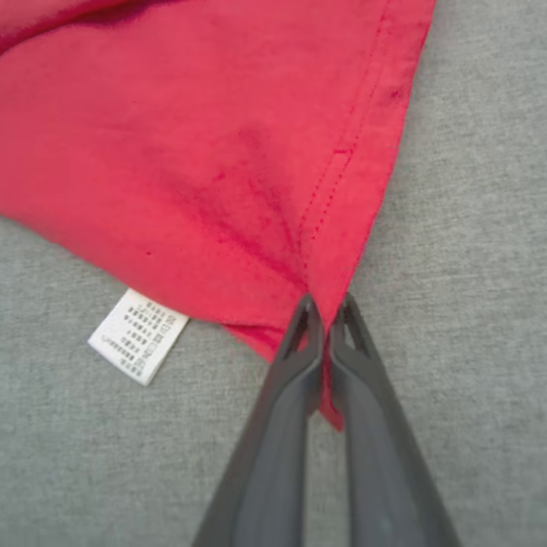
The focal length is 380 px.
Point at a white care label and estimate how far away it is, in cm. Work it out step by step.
Position in the image: (134, 336)
Opposite edges: (115, 366), (156, 303)
Apparent size = √((156 - 115)² + (366 - 303)²) = 75 px
Physical size ≈ 2.3 cm
Depth = focal length · physical size / apparent size = 380 · 2.3 / 75 = 11.7 cm
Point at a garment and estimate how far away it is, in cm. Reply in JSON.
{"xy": [172, 130], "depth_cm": 13.9}
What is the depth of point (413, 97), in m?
0.13
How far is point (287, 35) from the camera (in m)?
0.14
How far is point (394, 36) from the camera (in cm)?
13.7
